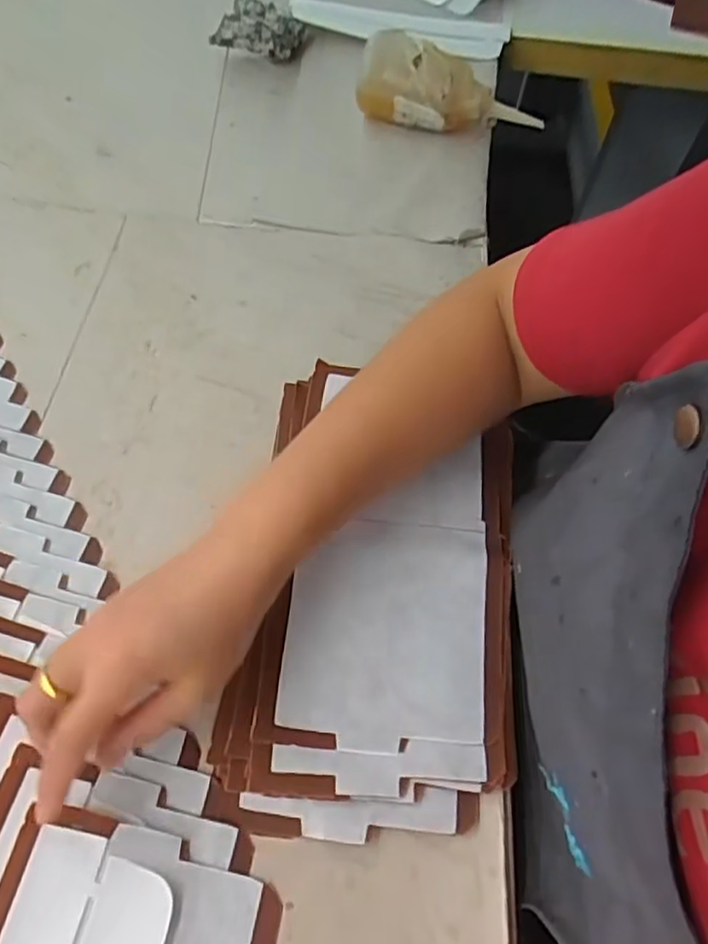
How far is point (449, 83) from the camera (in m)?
0.53
